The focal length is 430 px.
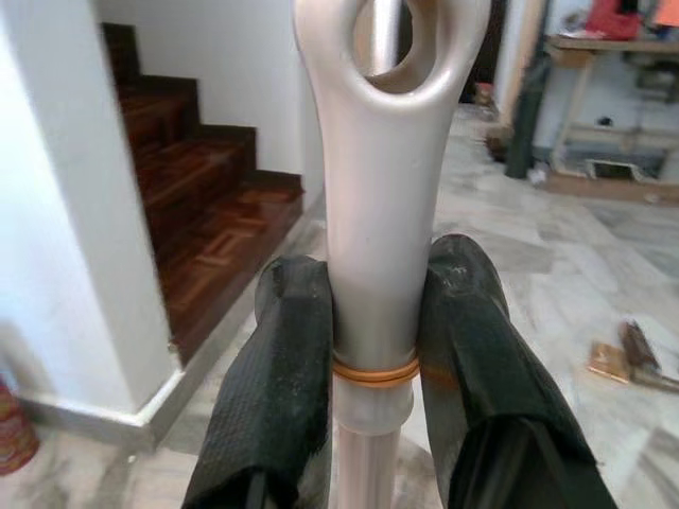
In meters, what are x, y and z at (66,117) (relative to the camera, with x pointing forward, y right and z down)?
(0.586, -0.373, -0.184)

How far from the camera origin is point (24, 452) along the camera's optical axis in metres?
0.872

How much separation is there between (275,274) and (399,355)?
31mm

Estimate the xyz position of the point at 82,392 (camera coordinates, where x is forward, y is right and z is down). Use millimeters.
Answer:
(874, -525, 283)

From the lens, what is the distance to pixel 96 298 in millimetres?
742

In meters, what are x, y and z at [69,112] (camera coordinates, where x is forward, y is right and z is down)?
(0.587, -0.369, -0.190)

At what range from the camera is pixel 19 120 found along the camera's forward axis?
1.951 feet

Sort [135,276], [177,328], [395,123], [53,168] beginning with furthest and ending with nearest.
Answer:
[177,328]
[135,276]
[53,168]
[395,123]

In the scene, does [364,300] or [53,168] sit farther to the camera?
[53,168]

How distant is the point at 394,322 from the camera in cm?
8.5

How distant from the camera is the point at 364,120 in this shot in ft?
0.211

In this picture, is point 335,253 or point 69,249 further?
point 69,249

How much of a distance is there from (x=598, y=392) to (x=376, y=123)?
1.247m

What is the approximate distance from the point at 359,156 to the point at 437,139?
13 mm

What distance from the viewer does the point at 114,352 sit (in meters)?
0.793

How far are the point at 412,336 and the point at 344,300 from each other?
0.057ft

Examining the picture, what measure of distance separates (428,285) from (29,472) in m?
1.097

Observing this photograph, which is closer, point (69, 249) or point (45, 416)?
point (69, 249)

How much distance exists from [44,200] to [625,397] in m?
1.296

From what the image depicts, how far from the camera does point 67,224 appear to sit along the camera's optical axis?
0.671 meters

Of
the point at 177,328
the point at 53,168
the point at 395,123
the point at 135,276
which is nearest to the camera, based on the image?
the point at 395,123

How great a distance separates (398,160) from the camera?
0.068 m

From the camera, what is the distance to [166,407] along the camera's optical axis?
36.40 inches
